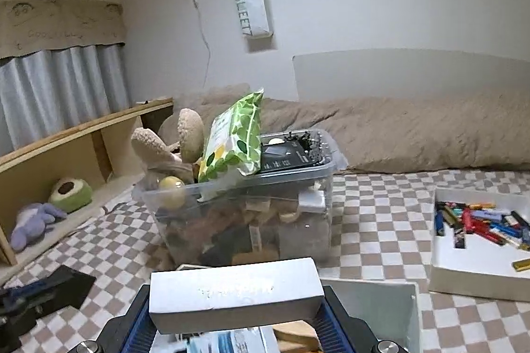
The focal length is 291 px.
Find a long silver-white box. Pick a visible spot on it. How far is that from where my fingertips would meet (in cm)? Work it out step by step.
Where the fingertips would meet: pixel (239, 295), depth ≈ 12.9 cm
Long silver-white box: pixel (235, 297), depth ≈ 9.8 cm
Ahead = object depth - fingertip depth = 9.8 - 12.9 = -3.1 cm
Right of the fingertips ≈ -0.2 cm
Down from the fingertips ≈ -0.8 cm
Straight-line distance = √(ahead² + right² + down²) = √((-3.1)² + (-0.2)² + (-0.8)²) = 3.2 cm
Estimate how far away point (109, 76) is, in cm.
125.4
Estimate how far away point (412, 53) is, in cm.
85.9
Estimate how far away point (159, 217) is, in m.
0.543
